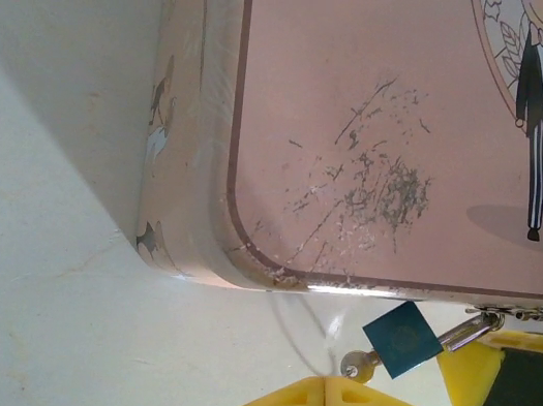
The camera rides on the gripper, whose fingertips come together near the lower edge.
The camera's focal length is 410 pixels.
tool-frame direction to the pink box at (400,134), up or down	up
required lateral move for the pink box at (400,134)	right
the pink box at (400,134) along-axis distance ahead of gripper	2.5 cm
